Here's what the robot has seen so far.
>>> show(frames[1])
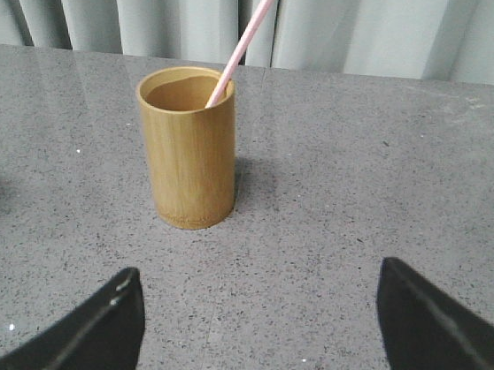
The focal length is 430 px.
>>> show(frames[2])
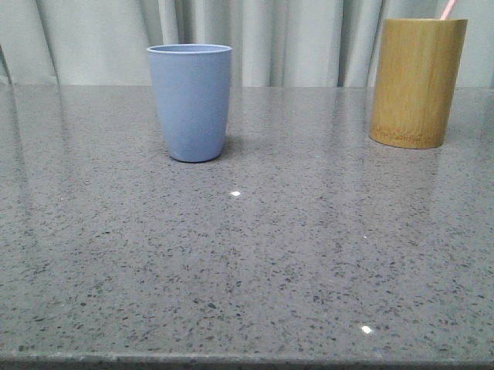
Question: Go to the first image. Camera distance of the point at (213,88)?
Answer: ~15.2 in

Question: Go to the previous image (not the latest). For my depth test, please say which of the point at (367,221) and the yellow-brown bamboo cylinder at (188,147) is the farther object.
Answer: the point at (367,221)

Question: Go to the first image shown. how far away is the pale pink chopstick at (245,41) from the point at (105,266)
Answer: ~8.8 in

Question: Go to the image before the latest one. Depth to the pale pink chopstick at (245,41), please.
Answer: ~14.1 in

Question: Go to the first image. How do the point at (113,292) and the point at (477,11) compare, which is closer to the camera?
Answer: the point at (113,292)

